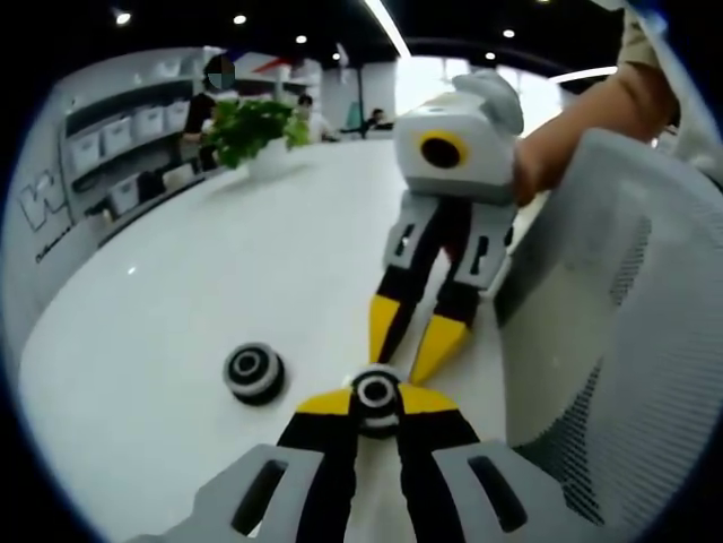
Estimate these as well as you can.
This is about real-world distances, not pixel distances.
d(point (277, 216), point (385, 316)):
0.324 m
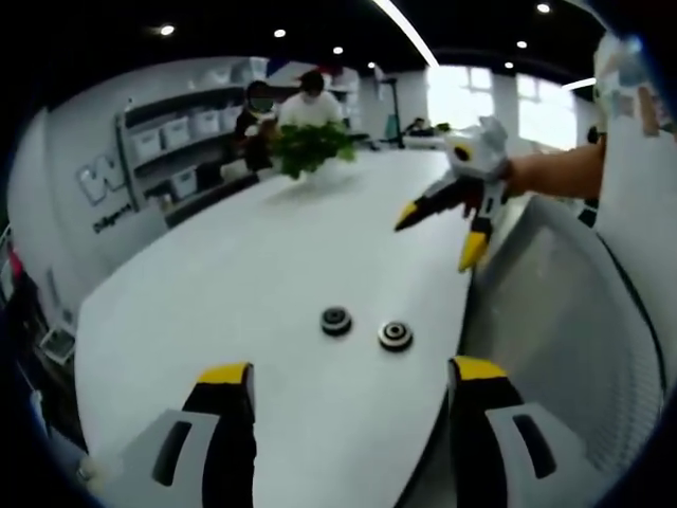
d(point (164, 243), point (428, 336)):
0.980 m
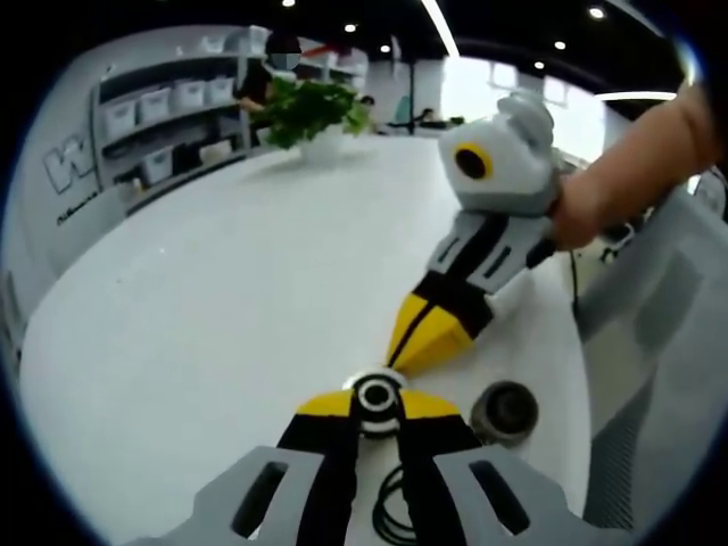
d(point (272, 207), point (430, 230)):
0.277 m
